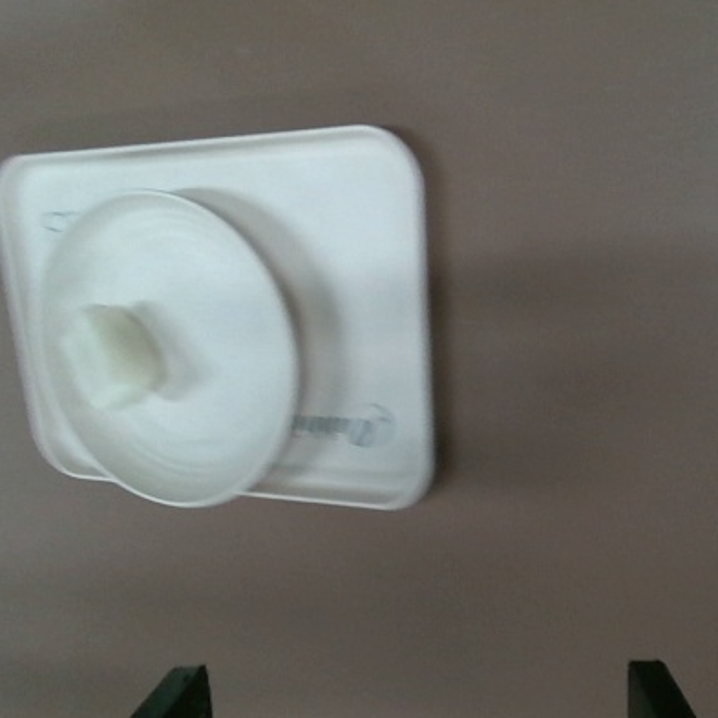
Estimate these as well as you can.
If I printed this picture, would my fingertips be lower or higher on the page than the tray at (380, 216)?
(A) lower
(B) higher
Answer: A
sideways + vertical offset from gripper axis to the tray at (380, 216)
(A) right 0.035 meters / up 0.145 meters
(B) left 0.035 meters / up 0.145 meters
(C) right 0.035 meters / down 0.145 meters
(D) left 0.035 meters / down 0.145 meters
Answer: B
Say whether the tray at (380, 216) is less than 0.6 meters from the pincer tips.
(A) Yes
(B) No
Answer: A
